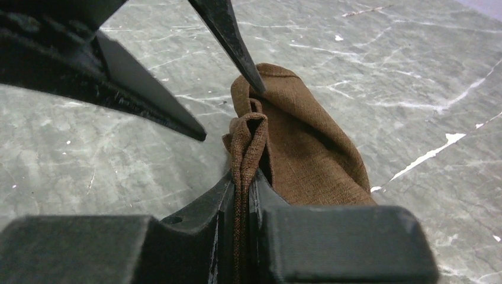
In this picture, how far from the camera is the brown cloth seen at (286, 139)?
(a) 0.692 meters
(b) 0.369 meters
(c) 0.105 meters
(d) 0.197 meters
Answer: (d) 0.197 meters
Side offset from my fingertips to the brown cloth seen at (286, 139)?
(a) 0.029 meters left
(b) 0.029 meters right
Answer: (b) 0.029 meters right
